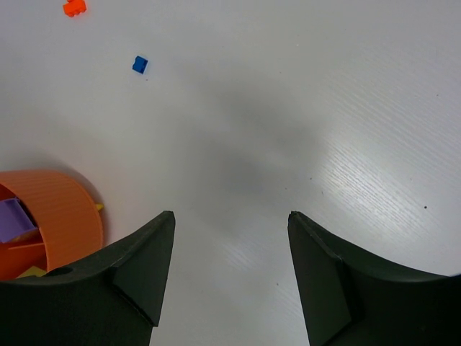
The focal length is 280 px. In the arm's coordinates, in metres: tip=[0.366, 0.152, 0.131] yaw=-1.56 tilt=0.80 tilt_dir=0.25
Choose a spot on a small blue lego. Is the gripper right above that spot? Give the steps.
Small blue lego: pixel (140, 64)
Where the gripper would land: (265, 185)
Offset right in the picture ≈ -0.134 m
Offset up in the picture ≈ 0.129 m
Picture right, in the arm's axes = (cos(yaw), sin(yaw)) = (cos(-1.56), sin(-1.56)) = (0.011, -1.000)
Picture up, in the arm's axes = (-sin(yaw), cos(yaw)) = (1.000, 0.011)
Move = offset right · picture right + offset up · picture up = -0.134 · (0.011, -1.000) + 0.129 · (1.000, 0.011) = (0.128, 0.135) m
New position = tip + move = (0.366, 0.152) + (0.128, 0.135) = (0.494, 0.287) m
Distance to move = √(0.128² + 0.135²) = 0.186 m
Lined up (within 0.02 m)? 0.186 ≥ 0.02, so no
